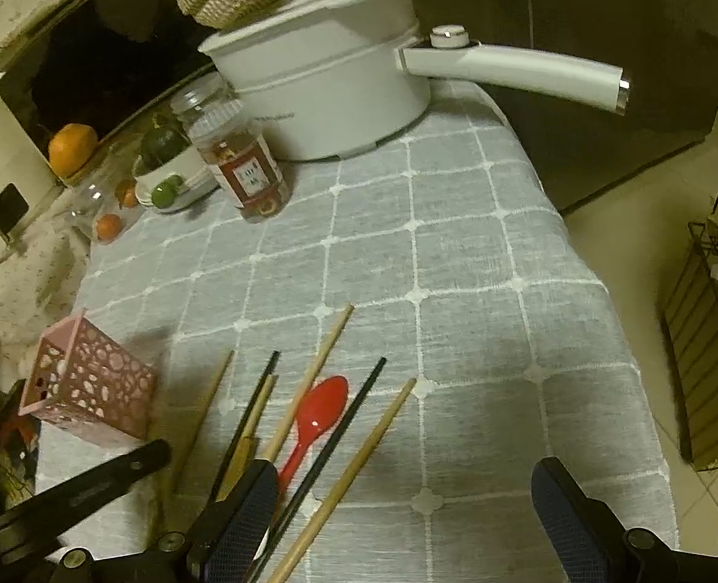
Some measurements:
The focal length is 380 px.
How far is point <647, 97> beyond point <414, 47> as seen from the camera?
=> 20.9cm.
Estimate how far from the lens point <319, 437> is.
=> 22.3cm.
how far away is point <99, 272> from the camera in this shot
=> 45.1cm.
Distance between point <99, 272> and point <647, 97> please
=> 97.8cm.
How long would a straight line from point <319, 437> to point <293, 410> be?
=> 2.7cm.
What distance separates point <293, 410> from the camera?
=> 23.8cm.
